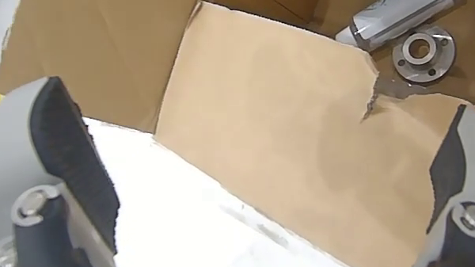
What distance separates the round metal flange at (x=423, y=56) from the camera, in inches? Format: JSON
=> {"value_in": 14.1}
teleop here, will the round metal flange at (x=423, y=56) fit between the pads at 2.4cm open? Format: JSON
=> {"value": false}
